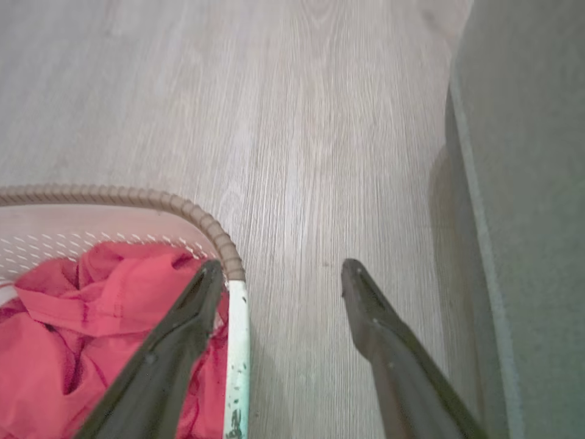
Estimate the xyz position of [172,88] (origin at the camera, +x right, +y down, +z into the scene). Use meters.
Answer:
(-0.188, -0.206, 0.464)

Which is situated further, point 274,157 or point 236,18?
point 236,18

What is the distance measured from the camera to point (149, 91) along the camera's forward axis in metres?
0.462

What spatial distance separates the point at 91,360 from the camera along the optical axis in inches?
9.51

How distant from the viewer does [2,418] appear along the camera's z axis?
0.711ft

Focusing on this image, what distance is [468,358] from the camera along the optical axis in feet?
1.022

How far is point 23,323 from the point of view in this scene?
0.828 ft

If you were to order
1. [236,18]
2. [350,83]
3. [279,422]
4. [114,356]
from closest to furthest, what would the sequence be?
[114,356], [279,422], [350,83], [236,18]

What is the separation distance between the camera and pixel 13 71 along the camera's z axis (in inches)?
19.22

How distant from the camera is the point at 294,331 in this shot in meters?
0.321

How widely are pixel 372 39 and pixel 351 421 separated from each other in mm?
543

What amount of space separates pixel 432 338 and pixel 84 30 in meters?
0.738

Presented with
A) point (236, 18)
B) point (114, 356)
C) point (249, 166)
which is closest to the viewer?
point (114, 356)

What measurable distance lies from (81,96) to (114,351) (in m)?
0.422

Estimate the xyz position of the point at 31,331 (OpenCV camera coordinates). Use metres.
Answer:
(-0.227, 0.098, 0.249)

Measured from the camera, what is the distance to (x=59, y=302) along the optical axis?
0.842ft

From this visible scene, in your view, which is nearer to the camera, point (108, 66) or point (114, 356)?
point (114, 356)

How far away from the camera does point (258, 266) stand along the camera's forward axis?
1.148 ft

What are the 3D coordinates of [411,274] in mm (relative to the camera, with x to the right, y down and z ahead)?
(133, 61, 346)

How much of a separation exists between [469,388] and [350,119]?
350 millimetres

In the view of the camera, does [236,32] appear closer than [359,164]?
No

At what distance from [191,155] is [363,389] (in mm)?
350

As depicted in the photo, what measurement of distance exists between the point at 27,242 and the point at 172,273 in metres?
0.135
